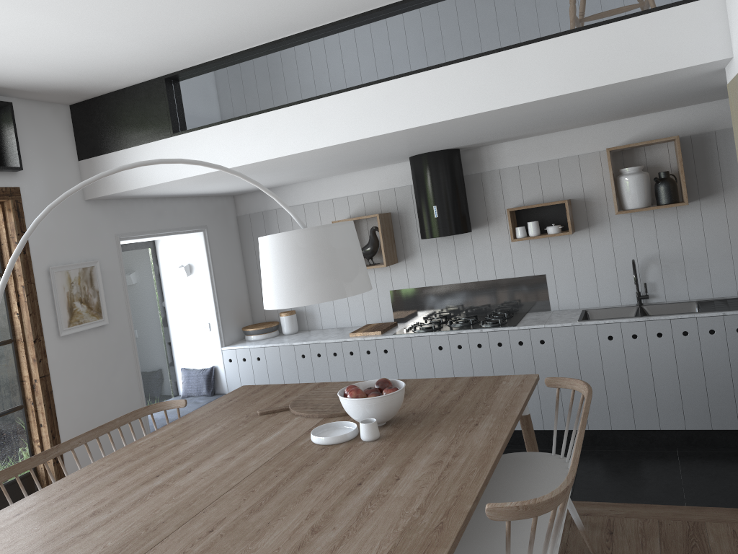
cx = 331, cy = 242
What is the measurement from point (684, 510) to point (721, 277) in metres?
2.05

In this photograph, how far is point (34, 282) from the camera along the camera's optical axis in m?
4.15

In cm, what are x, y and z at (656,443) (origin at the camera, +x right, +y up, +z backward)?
(222, -137, -435)

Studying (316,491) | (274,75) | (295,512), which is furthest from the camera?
(274,75)

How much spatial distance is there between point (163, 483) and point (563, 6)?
2.92 metres

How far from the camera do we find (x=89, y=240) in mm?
4617

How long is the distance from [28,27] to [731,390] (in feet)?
15.2

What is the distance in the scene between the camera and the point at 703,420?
4.21 meters

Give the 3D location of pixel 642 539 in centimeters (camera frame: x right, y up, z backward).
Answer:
(146, -139, -300)

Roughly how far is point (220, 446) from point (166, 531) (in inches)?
32.1

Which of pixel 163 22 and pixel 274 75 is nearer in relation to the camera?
pixel 163 22

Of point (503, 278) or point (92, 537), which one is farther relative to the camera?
point (503, 278)

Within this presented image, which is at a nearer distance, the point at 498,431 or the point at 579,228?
the point at 498,431

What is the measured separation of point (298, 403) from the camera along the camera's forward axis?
342 cm

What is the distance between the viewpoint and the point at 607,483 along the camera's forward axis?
392 centimetres

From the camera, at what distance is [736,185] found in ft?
14.8

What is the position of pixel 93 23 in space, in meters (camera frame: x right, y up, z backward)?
(-1.18, 1.08, -3.13)

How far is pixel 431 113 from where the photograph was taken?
11.4 ft

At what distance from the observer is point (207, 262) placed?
5.84 meters

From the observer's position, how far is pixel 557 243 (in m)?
5.05

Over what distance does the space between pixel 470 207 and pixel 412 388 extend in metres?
2.29

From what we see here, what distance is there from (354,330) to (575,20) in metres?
3.26

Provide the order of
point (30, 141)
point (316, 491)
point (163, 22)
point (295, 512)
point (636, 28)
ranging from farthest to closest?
point (30, 141) > point (163, 22) > point (636, 28) > point (316, 491) > point (295, 512)
